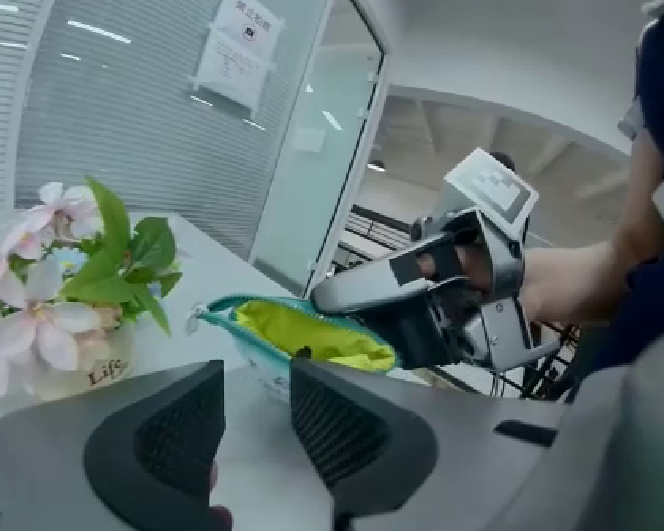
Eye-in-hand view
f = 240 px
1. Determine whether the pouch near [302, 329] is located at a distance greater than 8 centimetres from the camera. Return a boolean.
true
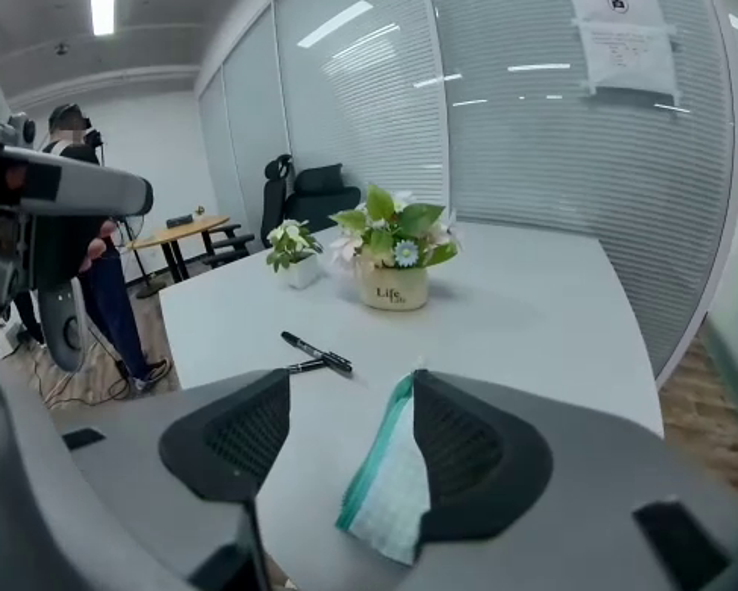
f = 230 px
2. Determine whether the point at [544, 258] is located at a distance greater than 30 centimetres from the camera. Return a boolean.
true
